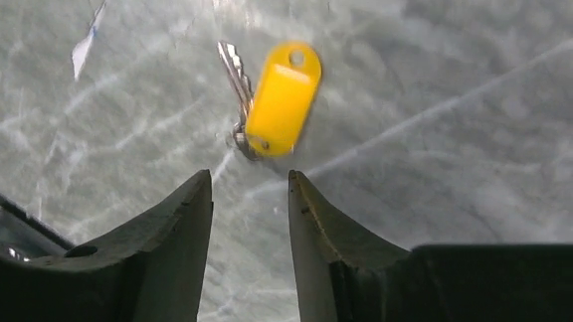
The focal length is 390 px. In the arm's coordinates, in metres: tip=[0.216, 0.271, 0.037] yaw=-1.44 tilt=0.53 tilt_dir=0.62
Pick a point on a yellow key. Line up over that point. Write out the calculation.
Yellow key: at (290, 78)
Going straight down, the gripper lands at: (262, 156)
Offset right in the image ≈ 0.012 m
Offset up in the image ≈ 0.036 m
Image right, in the arm's axes = (cos(yaw), sin(yaw)) = (cos(-1.44), sin(-1.44)) = (0.130, -0.991)
Image up, in the arm's axes = (-sin(yaw), cos(yaw)) = (0.991, 0.130)
Move = offset right × image right + offset up × image up = 0.012 × (0.130, -0.991) + 0.036 × (0.991, 0.130) = (0.037, -0.007) m
Target = tip + move = (0.216, 0.271) + (0.037, -0.007) = (0.253, 0.264) m
Distance to move = √(0.037² + (-0.007)²) = 0.038 m
Lined up already (within 0.02 m)? 0.038 ≥ 0.02, so no
